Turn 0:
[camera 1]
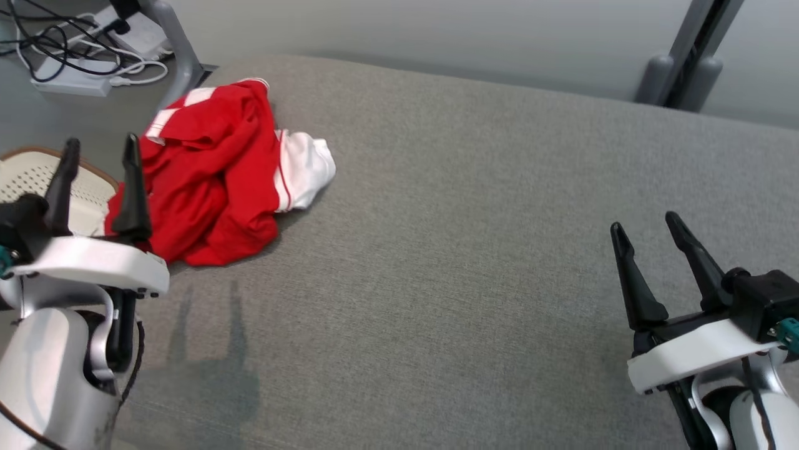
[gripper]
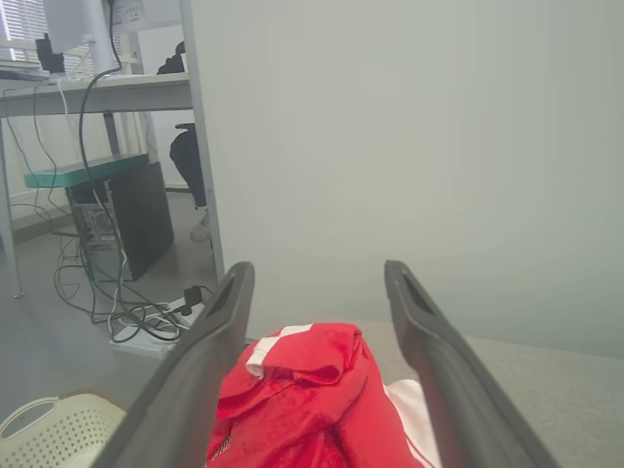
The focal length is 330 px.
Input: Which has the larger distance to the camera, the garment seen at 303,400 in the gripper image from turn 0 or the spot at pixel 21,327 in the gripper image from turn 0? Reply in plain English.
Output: The spot at pixel 21,327 in the gripper image from turn 0 is the farther one.
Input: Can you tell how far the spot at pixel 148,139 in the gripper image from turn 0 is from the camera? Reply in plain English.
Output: I'd say 2553 millimetres.
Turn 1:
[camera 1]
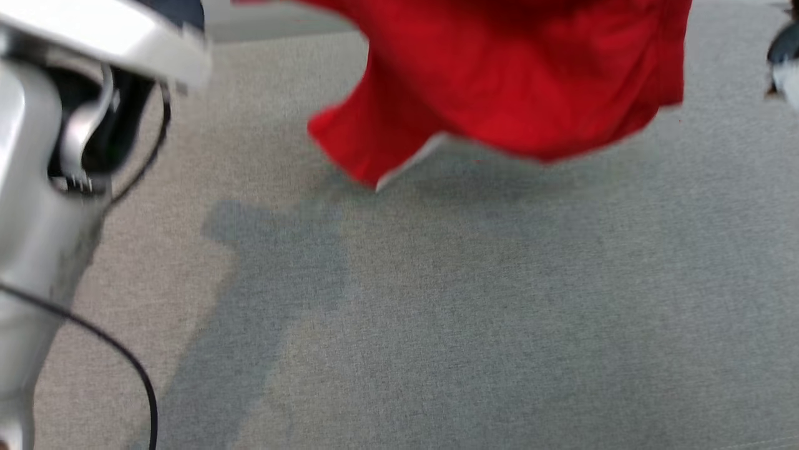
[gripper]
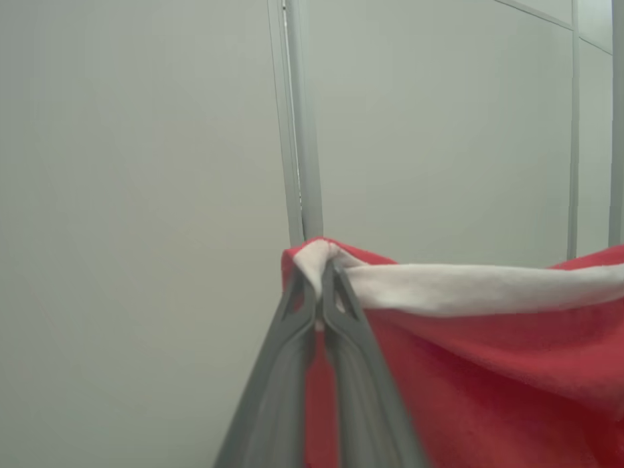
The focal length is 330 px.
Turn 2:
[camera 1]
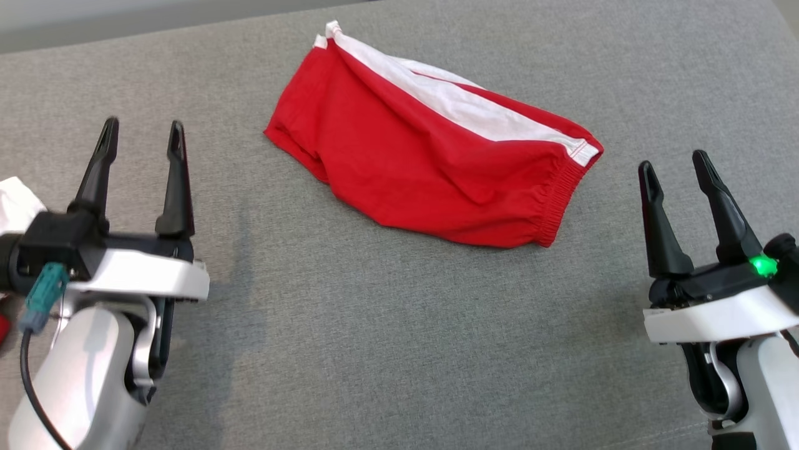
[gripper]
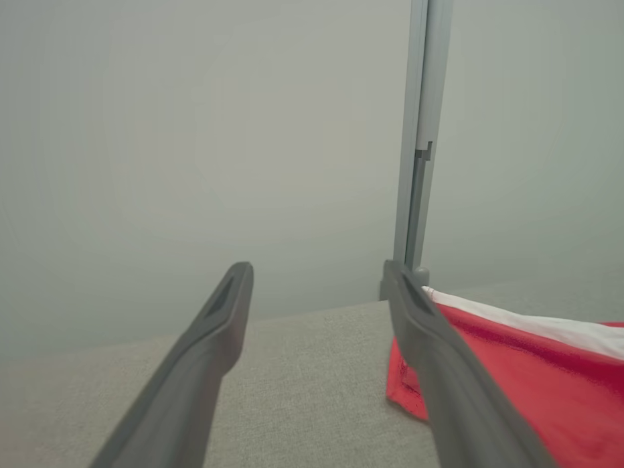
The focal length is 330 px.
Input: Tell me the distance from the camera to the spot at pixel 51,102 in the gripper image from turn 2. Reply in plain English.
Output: Roughly 438 millimetres from the viewpoint.
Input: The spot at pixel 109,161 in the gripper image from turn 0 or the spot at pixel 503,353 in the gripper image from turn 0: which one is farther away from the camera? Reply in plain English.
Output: Looks like the spot at pixel 109,161 in the gripper image from turn 0.
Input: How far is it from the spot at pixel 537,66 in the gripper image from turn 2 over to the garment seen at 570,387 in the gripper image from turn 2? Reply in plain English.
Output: I get 588 millimetres.
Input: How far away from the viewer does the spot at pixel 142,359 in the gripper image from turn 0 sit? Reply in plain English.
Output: That's 984 millimetres.
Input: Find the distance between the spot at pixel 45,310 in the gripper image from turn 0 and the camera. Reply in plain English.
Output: That's 1263 millimetres.
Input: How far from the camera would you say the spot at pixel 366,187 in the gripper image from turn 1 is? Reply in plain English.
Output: That's 662 millimetres.
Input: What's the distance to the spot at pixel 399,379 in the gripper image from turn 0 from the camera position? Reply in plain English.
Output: Estimated at 393 millimetres.
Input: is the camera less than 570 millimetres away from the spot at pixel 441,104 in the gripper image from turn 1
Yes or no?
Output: no
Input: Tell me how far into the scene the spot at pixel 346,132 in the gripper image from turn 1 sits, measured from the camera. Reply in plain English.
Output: Close to 628 millimetres.
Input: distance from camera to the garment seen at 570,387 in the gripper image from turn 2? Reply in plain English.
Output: About 225 millimetres from the camera.
